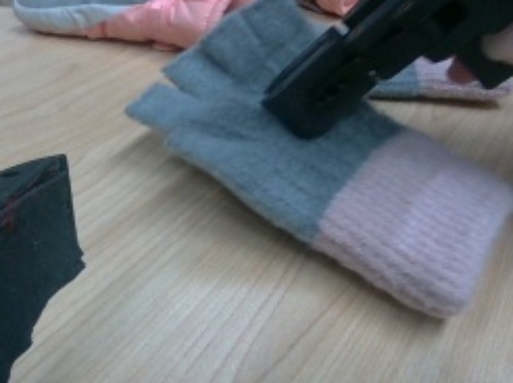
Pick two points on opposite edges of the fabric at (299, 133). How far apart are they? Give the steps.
Real size ≈ 15.2 cm
Edges: (196, 44), (474, 286)
Size in pixels = sqrt((474 - 196)^2 + (286 - 44)^2) = 369 px
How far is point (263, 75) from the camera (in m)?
0.209
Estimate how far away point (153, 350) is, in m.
0.139
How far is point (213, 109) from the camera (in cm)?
19.4
